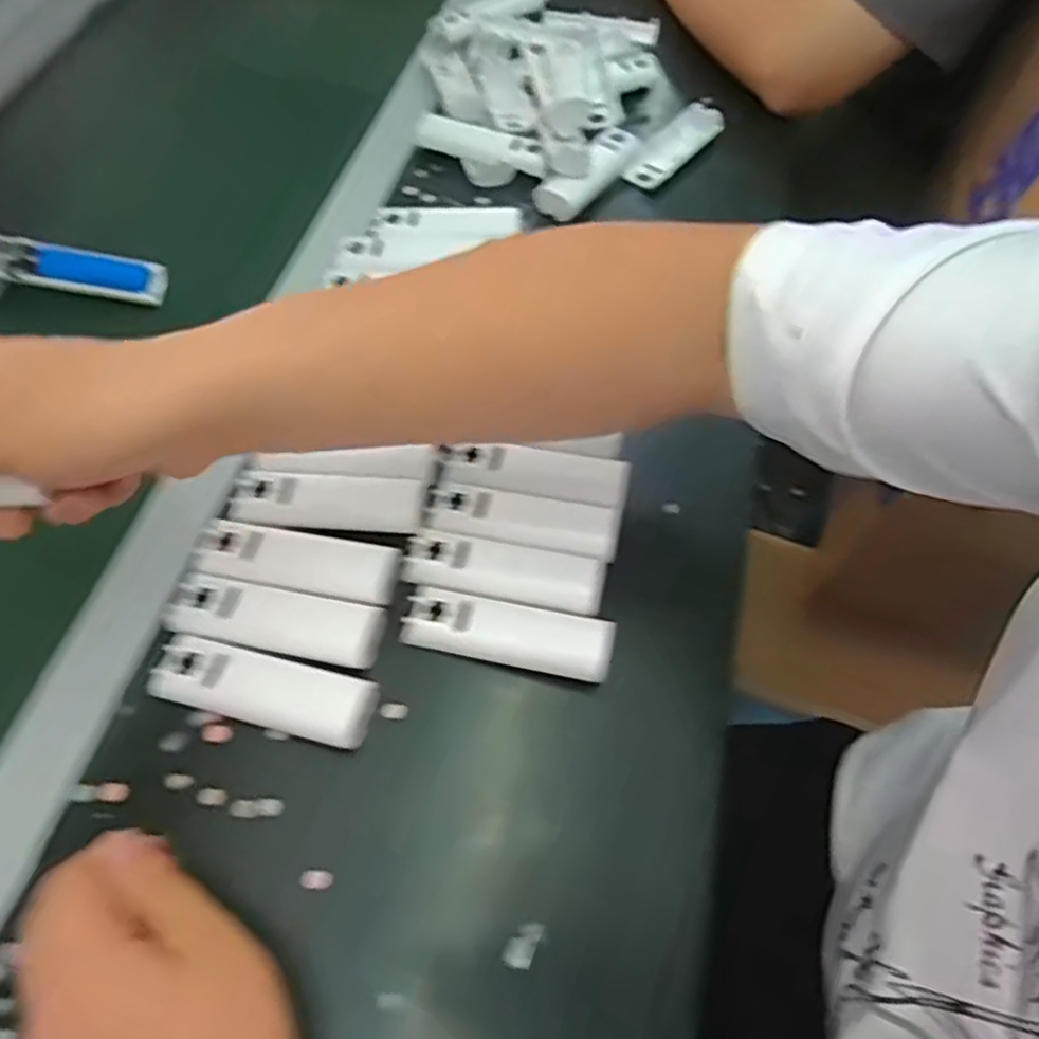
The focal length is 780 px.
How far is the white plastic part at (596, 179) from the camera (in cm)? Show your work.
Endpoints: (540, 214), (635, 135)
Physical span ~ 9.5 cm
Span in pixels = sqrt((635 - 540)**2 + (214 - 135)**2) = 124 px
Distance = focal length * physical span / span in pixels = 780 * 9.5 / 124 = 59.8 cm
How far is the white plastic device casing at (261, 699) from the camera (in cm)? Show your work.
Endpoints: (157, 663), (370, 719)
Physical span ~ 10.9 cm
Span in pixels = sqrt((370 - 157)**2 + (719 - 663)**2) = 220 px
Distance = focal length * physical span / span in pixels = 780 * 10.9 / 220 = 38.6 cm
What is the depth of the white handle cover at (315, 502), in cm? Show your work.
Endpoints: (233, 496), (424, 509)
Physical span ~ 10.7 cm
Span in pixels = sqrt((424 - 233)**2 + (509 - 496)**2) = 191 px
Distance = focal length * physical span / span in pixels = 780 * 10.7 / 191 = 43.7 cm
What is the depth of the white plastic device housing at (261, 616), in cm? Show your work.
Endpoints: (170, 601), (380, 641)
Physical span ~ 11.0 cm
Span in pixels = sqrt((380 - 170)**2 + (641 - 601)**2) = 214 px
Distance = focal length * physical span / span in pixels = 780 * 11.0 / 214 = 40.1 cm
